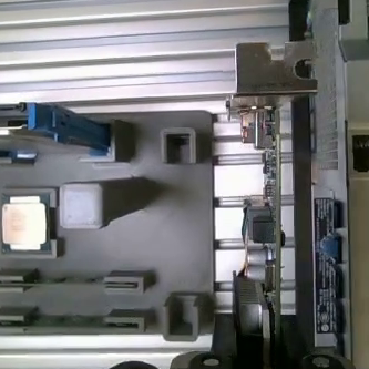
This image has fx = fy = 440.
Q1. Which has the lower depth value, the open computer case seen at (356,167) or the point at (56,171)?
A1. The open computer case seen at (356,167) is nearer.

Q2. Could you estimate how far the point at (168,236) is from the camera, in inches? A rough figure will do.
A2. The point at (168,236) sits about 16 in away.

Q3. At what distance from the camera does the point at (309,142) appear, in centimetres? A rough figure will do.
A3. 38 cm or so.

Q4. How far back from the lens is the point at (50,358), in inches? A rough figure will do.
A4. I'd say 17 in.

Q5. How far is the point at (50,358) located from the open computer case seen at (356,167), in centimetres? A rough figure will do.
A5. Roughly 35 cm in a straight line.

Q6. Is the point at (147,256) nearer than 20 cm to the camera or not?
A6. No

